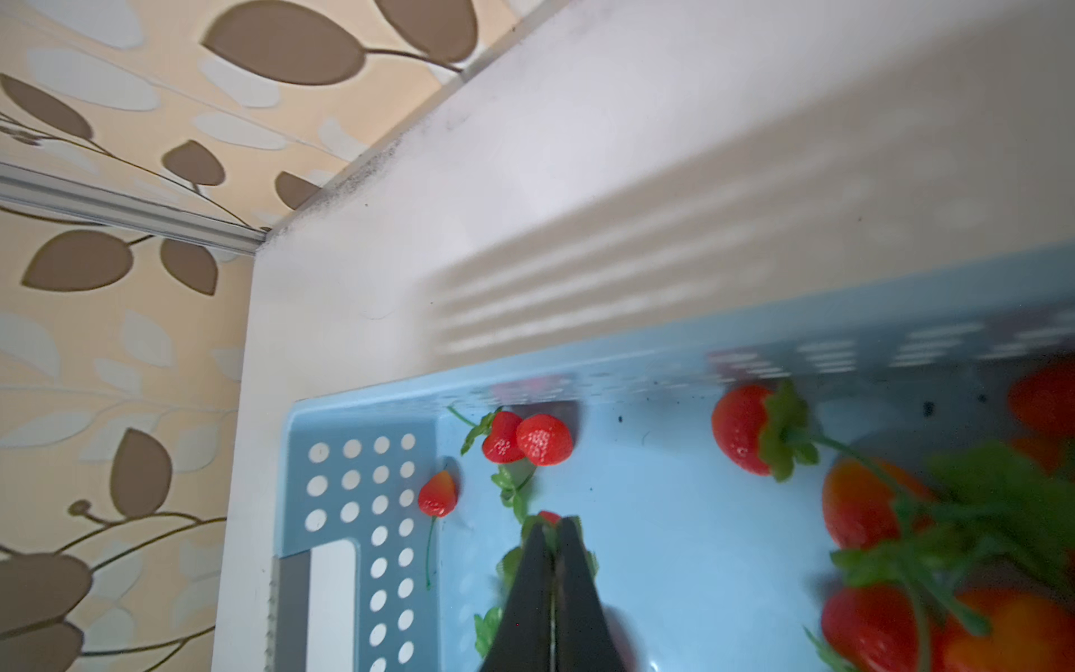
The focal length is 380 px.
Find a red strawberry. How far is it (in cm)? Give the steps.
Position in the image: (543, 435)
Edges: (521, 450), (568, 430)
Apparent span = sqrt((568 - 521)**2 + (450 - 430)**2) = 51 px
True span ~ 2.3 cm
Distance = focal length * true span / apparent span = 380 * 2.3 / 51 = 17.1 cm
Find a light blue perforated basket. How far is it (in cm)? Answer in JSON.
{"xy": [711, 544], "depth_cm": 13.0}
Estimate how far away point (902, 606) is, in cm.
9.4
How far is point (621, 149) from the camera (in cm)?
17.7
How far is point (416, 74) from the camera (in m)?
0.290
